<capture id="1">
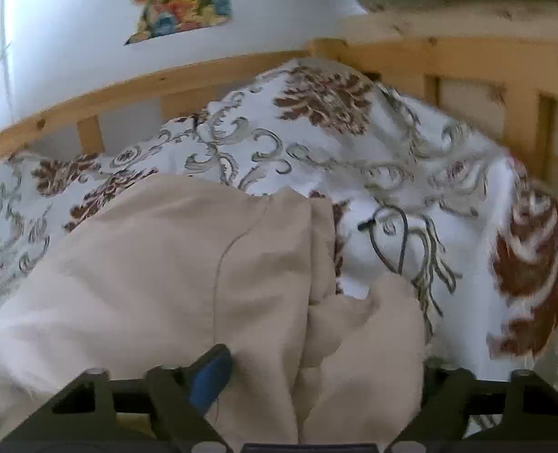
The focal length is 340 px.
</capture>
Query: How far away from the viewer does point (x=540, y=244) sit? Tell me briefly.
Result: Roughly 133 mm from the viewpoint.
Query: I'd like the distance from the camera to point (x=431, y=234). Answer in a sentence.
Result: The camera is 191 mm from point (x=431, y=234).
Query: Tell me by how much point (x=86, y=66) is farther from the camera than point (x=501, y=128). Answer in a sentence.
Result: Point (x=86, y=66) is farther by 312 mm.
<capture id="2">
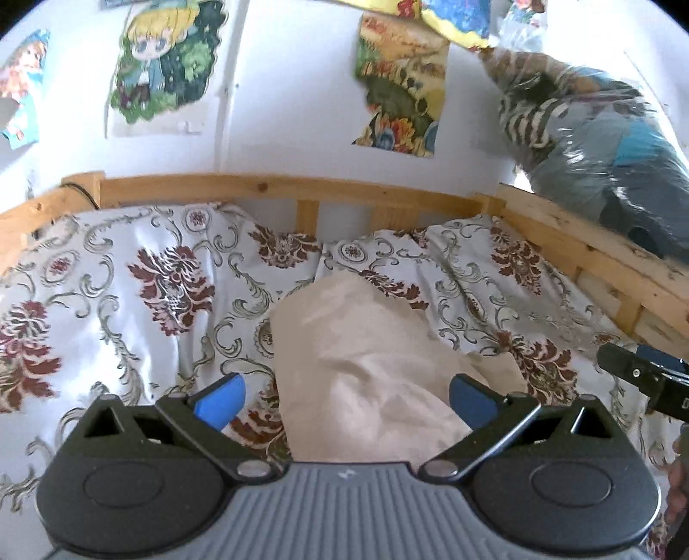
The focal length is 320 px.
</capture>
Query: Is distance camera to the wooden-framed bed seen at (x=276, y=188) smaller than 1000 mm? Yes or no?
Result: Yes.
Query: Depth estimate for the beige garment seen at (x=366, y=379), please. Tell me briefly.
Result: 300 mm or so.
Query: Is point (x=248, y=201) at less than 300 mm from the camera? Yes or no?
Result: No.
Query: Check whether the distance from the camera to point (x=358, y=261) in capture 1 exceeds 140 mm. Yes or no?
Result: Yes.
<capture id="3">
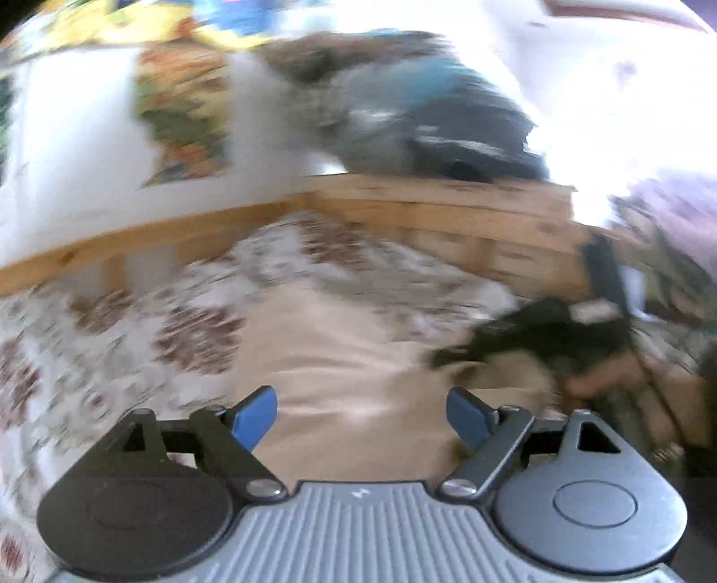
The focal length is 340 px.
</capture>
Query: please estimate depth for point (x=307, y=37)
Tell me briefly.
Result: Roughly 574 mm.
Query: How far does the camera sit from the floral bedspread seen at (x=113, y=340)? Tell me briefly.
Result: About 459 mm.
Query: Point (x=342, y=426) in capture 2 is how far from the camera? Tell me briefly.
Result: 253 mm, roughly.
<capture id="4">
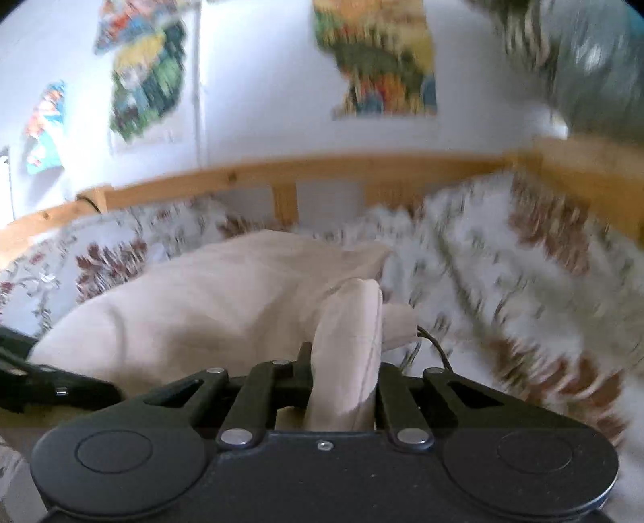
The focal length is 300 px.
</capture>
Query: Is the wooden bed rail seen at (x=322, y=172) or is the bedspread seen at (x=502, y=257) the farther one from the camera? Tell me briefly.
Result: Farther: the wooden bed rail
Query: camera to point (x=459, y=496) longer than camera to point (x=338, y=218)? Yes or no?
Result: No.
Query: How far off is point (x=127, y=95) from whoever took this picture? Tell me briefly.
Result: 570 mm from the camera.
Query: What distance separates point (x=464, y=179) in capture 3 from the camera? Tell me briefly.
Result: Maybe 585 mm.
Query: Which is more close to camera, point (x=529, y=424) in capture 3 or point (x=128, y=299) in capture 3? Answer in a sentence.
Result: It's point (x=529, y=424) in capture 3.
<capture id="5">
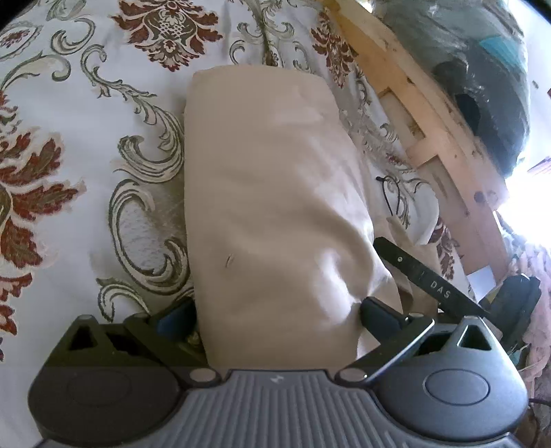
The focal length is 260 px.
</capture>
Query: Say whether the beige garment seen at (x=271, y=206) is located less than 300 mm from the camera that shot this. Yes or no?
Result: Yes.
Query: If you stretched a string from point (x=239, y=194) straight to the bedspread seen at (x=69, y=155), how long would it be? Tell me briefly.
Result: Around 111 mm, point to point.
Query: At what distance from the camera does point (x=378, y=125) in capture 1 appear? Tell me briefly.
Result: Roughly 445 mm from the viewpoint.
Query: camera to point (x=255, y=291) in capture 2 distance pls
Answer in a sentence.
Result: The depth is 539 mm.
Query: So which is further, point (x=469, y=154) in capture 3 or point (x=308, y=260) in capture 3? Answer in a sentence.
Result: I think point (x=308, y=260) in capture 3.
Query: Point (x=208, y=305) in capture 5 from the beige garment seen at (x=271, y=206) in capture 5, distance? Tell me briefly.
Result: ~61 mm
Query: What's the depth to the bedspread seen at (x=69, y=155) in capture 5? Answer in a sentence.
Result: It's about 109 mm away.
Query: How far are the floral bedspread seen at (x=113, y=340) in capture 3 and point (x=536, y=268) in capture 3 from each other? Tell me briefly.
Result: Around 772 mm, point to point.
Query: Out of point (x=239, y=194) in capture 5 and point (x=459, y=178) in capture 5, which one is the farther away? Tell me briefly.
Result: Looks like point (x=459, y=178) in capture 5.
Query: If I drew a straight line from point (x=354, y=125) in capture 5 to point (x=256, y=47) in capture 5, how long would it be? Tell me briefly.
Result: Straight line: 234 mm.
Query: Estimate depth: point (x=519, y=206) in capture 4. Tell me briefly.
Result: Somewhere near 382 mm.
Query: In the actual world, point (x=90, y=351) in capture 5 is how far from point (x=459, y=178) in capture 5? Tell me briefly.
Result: Just about 597 mm.
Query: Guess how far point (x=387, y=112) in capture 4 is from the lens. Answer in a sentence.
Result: That's 578 mm.
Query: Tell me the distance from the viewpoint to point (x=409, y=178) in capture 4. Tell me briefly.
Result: 564 mm or so.
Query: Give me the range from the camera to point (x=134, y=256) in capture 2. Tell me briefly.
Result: 401 mm.
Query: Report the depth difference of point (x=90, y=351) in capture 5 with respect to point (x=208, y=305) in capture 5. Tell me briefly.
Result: -65 mm.
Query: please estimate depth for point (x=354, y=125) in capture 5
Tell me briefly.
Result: About 440 mm from the camera.
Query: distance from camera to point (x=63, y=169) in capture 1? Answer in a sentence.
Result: Point (x=63, y=169) in capture 1 sits about 600 mm away.
